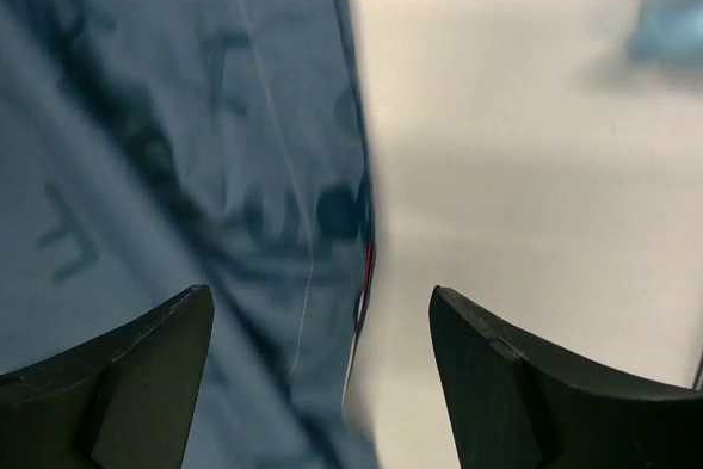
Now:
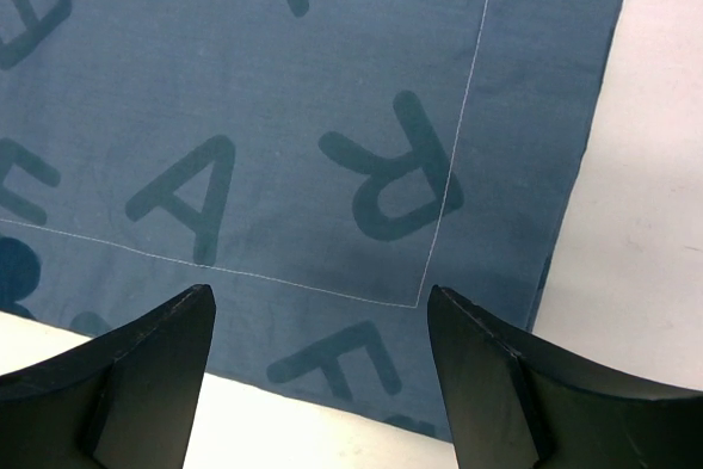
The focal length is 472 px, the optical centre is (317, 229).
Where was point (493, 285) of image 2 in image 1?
[363, 187]
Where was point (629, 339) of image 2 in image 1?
[465, 212]
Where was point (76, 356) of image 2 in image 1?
on the gripper
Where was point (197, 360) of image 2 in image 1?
on the gripper
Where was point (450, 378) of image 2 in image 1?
on the gripper
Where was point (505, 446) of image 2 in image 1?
on the gripper
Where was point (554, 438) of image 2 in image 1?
on the gripper
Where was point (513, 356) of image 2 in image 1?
on the gripper
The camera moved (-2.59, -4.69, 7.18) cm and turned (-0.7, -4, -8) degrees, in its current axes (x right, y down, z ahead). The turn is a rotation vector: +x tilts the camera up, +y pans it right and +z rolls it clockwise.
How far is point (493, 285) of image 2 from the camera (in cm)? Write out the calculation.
Match in image 1: (363, 187)
Lens distortion: small
With the camera's turn undone = (363, 187) rotated by (0.7, 4, 8) degrees = (402, 190)
Disparity in y = 190 - 285 = -95 px
Pixels from centre = 190 - 229 = -39 px
Depth = (focal length * move down - pixels from centre * move ahead) / disparity = (472 * (-4.69) - (-39) * 7.18) / (-95) = (-2213.68 - (-280.02)) / (-95) = -1933.66 / (-95) = 20.4 cm
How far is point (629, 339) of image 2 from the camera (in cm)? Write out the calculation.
Match in image 1: (465, 212)
Lens distortion: small
With the camera's turn undone = (465, 212) rotated by (0.7, 4, 8) degrees = (503, 229)
Disparity in x = 503 - 629 = -126 px
Pixels from centre = 503 - 317 = 186 px
Depth = (focal length * move right - pixels from centre * move ahead) / disparity = (472 * (-2.59) - 186 * 7.18) / (-126) = (-1222.48 - 1335.48) / (-126) = -2557.96 / (-126) = 20.3 cm
